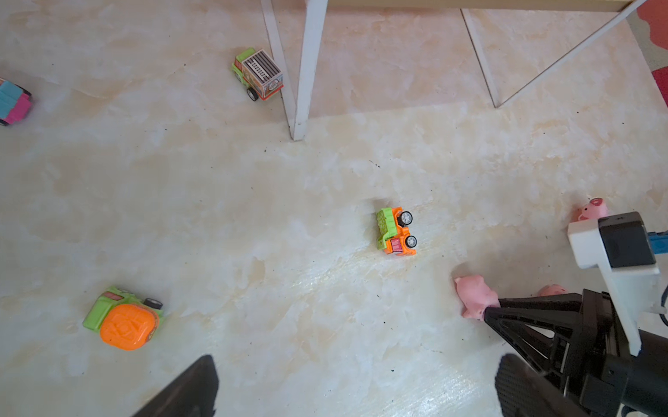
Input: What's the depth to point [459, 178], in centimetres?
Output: 33.9 centimetres.
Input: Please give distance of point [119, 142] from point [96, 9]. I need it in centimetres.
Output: 13.2 centimetres.
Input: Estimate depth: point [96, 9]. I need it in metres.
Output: 0.294 metres.
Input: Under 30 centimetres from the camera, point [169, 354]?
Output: Yes.
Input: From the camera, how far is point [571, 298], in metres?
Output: 0.248 metres.
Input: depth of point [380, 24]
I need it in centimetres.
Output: 36.6 centimetres.
